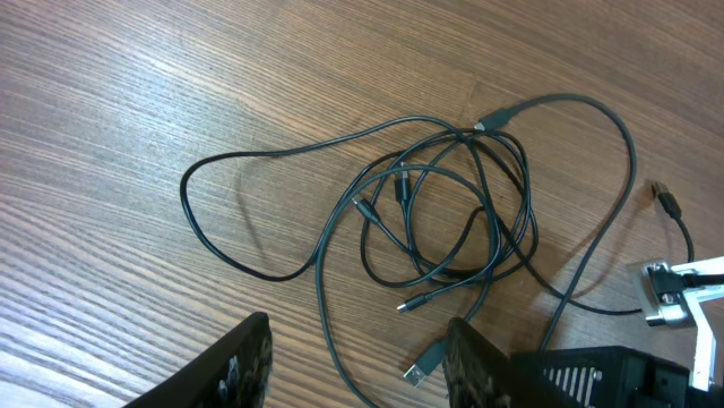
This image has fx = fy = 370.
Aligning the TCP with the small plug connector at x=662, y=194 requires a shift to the right.
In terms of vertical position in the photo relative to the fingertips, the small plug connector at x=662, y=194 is further up.
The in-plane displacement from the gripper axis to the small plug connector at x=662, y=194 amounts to 0.26 meters to the right and 0.06 meters down.
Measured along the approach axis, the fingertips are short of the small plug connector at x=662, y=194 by 0.22 meters.
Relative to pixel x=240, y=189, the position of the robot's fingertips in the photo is lower.
